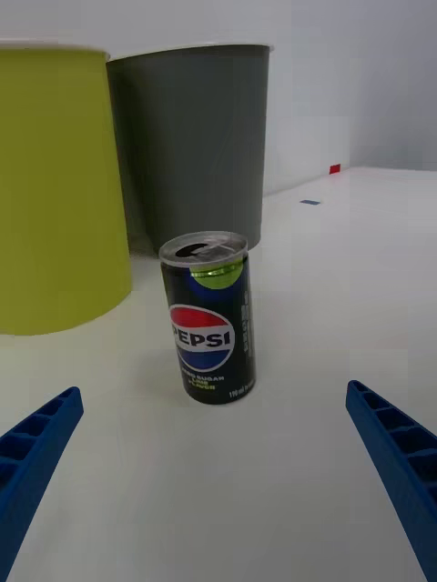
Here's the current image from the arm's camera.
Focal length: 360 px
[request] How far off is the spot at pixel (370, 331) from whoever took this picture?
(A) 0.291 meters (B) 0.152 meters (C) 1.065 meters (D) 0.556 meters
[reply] (A)
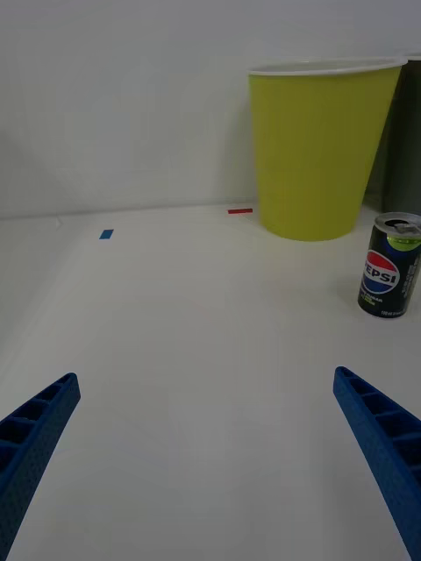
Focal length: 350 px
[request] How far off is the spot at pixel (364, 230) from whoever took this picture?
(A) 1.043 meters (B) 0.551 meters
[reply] (B)
